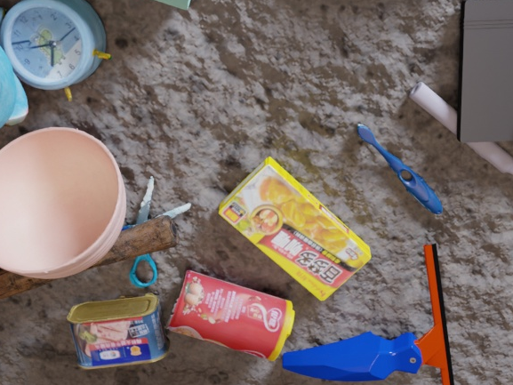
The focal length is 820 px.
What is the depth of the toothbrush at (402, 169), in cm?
82.7
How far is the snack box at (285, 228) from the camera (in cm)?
84.6
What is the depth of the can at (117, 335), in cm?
87.6
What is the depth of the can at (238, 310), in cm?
86.3
